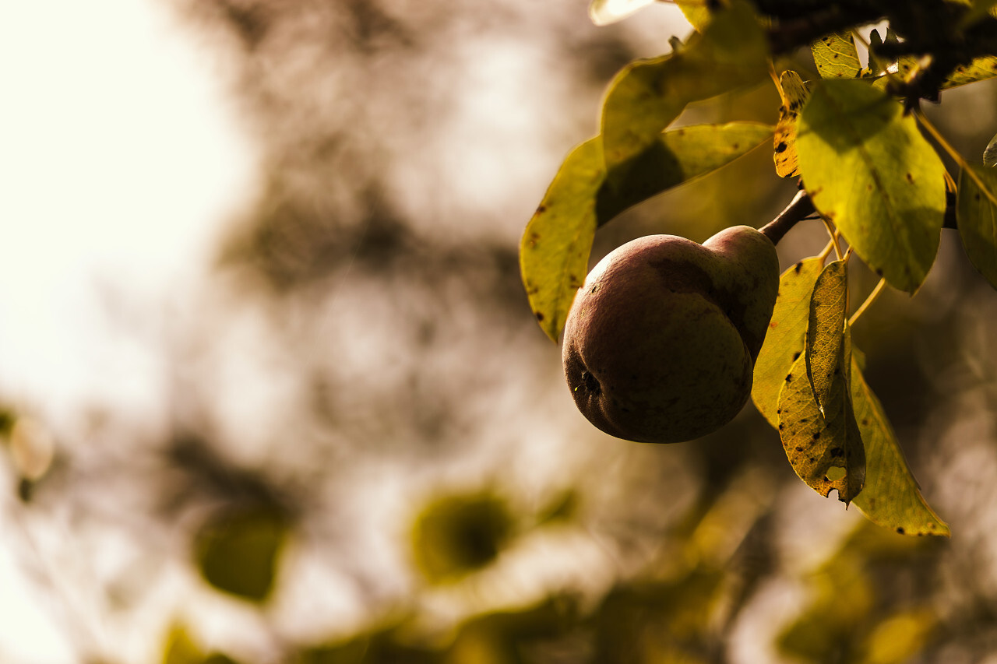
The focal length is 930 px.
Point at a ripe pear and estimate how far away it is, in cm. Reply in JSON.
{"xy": [670, 334], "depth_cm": 29.1}
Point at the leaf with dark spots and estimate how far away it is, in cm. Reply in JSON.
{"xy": [599, 205], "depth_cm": 25.6}
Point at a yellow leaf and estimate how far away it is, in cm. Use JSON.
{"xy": [887, 471], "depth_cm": 32.4}
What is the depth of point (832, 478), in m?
0.293
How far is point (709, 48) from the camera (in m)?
0.229
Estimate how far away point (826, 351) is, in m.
0.278
